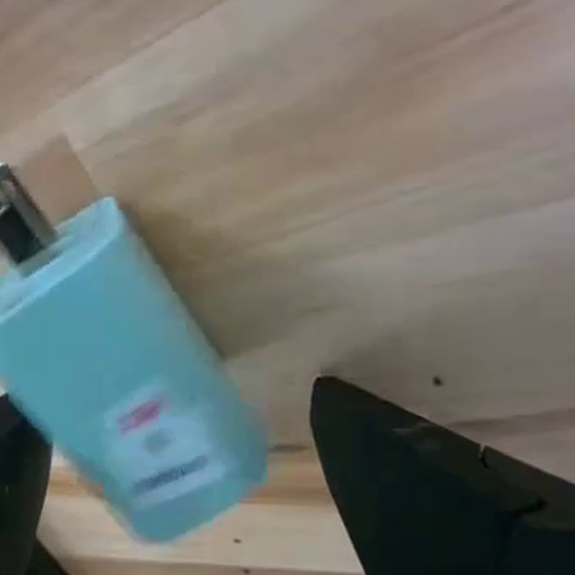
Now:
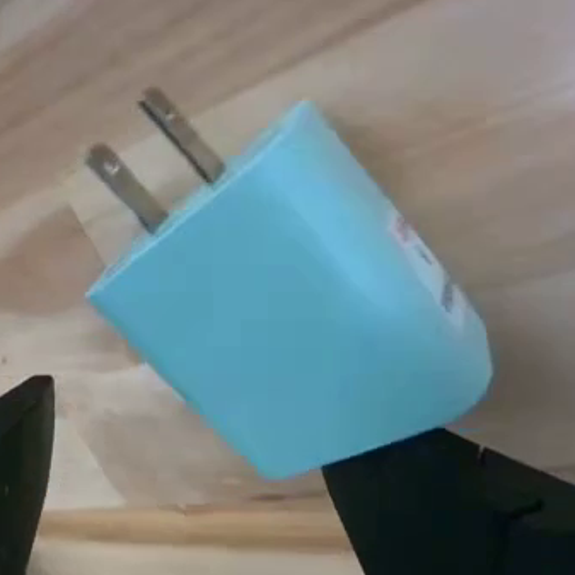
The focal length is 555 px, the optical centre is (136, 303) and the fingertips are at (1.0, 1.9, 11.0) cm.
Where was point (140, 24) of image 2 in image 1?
out of view
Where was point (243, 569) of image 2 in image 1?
[254, 522]
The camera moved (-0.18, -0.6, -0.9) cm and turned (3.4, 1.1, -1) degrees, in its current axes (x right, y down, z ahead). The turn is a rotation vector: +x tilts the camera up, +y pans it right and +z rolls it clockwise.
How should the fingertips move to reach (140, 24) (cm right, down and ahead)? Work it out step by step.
In image 1: out of view, so can't triangulate
Estimated depth ≈ 9.0 cm
Right of the camera = (x - centre x) · depth / focal length = (140 - 136) · 9.0 / 555 = 0.1 cm
Down from the camera = (y - centre y) · depth / focal length = (24 - 303) · 9.0 / 555 = -4.5 cm
From the fingertips = (right, down, depth) - fingertips = (0.1, -4.5, 9.0) - (1.0, 1.9, 11.0) = (-0.9, -6.4, -2.0) cm
Between the fingers? no
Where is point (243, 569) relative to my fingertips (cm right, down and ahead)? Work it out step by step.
In image 1: (254, 522)
Lens distortion: small
Without the rotation = (254, 522) rotated by (-3.4, -1.1, 1) degrees = (242, 562)
Disparity in y = 562 - 569 = -7 px, too small to triangulate
Estimated depth ≈ 14.8 cm
Right of the camera = (x - centre x) · depth / focal length = (243 - 136) · 14.8 / 555 = 2.9 cm
Down from the camera = (y - centre y) · depth / focal length = (569 - 303) · 14.8 / 555 = 7.1 cm
From the fingertips = (right, down, depth) - fingertips = (2.9, 7.1, 14.8) - (1.0, 1.9, 11.0) = (1.9, 5.2, 3.8) cm
Between the fingers? no
